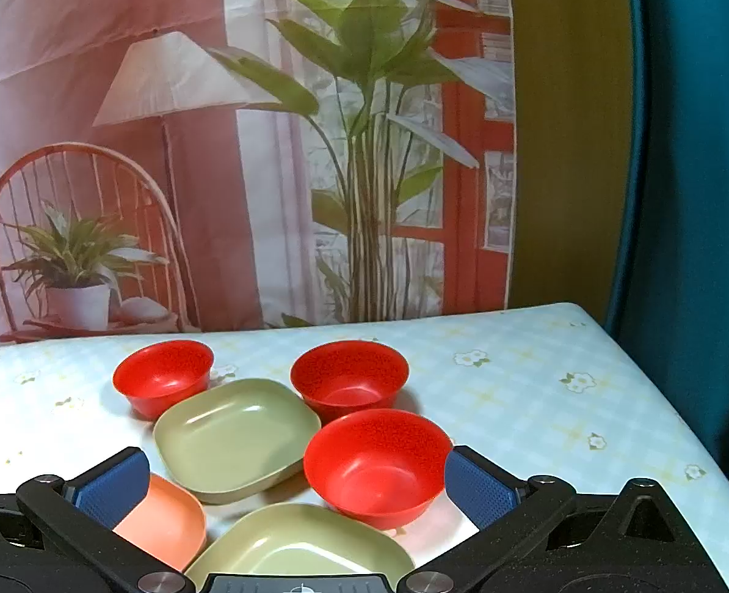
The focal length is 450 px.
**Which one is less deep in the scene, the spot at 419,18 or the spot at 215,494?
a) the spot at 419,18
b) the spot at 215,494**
b

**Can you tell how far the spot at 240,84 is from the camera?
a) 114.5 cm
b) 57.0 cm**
b

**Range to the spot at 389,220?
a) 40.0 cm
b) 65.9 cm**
b

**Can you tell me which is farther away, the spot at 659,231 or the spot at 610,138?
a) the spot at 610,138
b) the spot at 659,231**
a

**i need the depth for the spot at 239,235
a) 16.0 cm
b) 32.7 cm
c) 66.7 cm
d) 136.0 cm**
c

